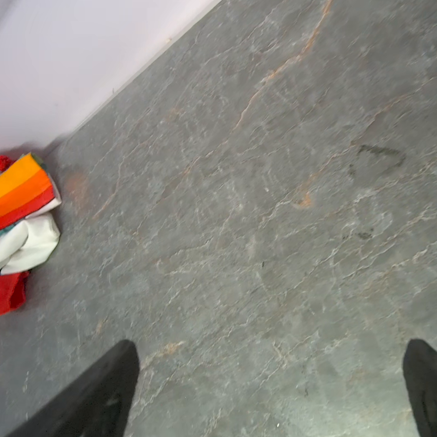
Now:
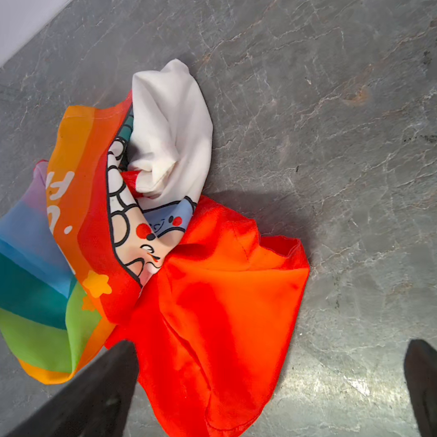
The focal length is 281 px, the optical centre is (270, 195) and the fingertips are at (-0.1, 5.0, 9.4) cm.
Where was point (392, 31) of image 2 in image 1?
[324, 149]
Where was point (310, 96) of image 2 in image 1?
[268, 201]
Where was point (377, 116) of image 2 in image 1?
[321, 217]
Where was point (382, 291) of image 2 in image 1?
[342, 377]
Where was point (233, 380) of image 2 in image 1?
out of view
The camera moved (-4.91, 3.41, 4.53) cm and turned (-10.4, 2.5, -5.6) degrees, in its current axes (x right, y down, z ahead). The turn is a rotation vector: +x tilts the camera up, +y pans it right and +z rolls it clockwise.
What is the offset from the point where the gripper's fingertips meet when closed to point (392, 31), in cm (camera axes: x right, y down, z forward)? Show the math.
In image 1: (324, 149)
Lens distortion: small
Without the rotation = (324, 149) rotated by (10.4, -2.5, 5.6) degrees = (320, 100)
Disparity in x = 320 - 392 = -72 px
Pixels from centre = 320 - 270 = 50 px
Depth = (focal length * move right - pixels from centre * move ahead) / disparity = (281 * (-4.91) - 50 * 4.53) / (-72) = (-1379.71 - 226.5) / (-72) = -1606.21 / (-72) = 22.3 cm
Right of the camera: about 9.8 cm
Down from the camera: about -12.1 cm
Offset = (right, down, depth) - fingertips = (9.8, -12.1, 22.3) - (-0.1, 5.0, 9.4) = (9.9, -17.1, 12.9) cm
If I closed now, would that point be between the fingertips? no
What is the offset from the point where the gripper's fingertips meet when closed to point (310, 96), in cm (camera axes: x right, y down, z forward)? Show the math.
In image 1: (268, 201)
Lens distortion: small, but non-square pixels can throw off triangulation
Estimated depth: about 25.4 cm
Right of the camera: about 3.7 cm
Down from the camera: about -8.4 cm
Offset = (right, down, depth) - fingertips = (3.7, -8.4, 25.4) - (-0.1, 5.0, 9.4) = (3.8, -13.4, 16.0) cm
If I closed now, would that point be between the fingertips? no
